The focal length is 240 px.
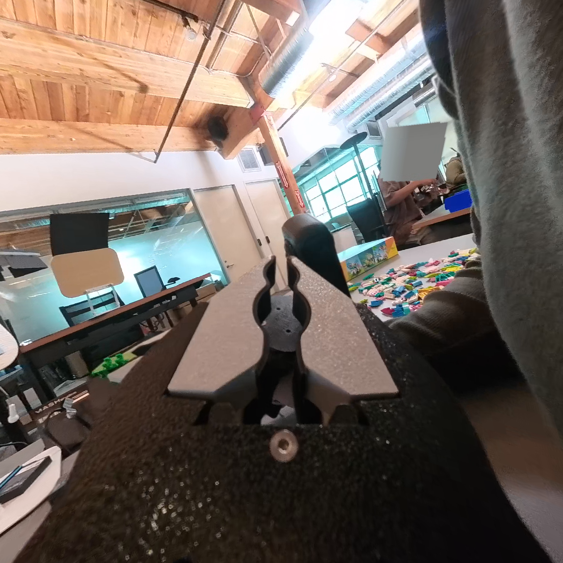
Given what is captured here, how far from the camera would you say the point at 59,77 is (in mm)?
2197

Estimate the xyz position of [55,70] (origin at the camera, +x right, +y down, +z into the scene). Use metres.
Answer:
(-2.050, -1.914, 2.140)

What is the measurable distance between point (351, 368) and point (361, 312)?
0.027 meters

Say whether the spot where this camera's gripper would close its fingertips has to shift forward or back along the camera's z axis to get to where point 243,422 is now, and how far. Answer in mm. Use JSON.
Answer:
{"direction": "forward", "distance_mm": 40}

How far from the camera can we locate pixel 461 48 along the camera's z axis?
0.124m

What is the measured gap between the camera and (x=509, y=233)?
0.371 feet

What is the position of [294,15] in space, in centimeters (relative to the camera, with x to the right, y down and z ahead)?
(14.3, -284.5, 252.8)

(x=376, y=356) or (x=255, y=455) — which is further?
(x=376, y=356)

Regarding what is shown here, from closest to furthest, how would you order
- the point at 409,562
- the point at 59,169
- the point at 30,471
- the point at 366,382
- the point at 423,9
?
the point at 409,562
the point at 366,382
the point at 423,9
the point at 30,471
the point at 59,169

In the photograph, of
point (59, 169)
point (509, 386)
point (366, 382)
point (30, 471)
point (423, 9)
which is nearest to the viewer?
point (366, 382)

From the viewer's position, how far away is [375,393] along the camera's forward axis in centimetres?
6.4

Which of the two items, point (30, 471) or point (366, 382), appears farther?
point (30, 471)

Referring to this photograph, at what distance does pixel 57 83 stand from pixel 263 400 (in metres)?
4.156

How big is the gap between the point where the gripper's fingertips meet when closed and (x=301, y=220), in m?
0.027

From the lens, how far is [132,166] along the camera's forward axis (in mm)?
3647

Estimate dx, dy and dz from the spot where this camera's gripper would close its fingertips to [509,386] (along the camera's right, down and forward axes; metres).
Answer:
(0.170, 0.094, 0.024)

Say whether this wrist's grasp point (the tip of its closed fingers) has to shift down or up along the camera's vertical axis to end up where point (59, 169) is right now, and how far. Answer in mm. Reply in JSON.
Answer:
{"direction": "up", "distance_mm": 1439}

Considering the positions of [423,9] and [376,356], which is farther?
[423,9]

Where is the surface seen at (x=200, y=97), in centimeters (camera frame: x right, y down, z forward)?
(-106.4, -242.2, 311.0)

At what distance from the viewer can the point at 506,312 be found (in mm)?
122

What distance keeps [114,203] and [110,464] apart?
14.391ft

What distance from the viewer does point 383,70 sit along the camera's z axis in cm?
388.8

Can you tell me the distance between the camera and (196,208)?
13.851ft

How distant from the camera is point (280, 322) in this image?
192 millimetres

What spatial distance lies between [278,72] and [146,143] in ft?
7.749

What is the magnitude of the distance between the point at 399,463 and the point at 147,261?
419.5 cm

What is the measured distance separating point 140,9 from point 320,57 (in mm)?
1837
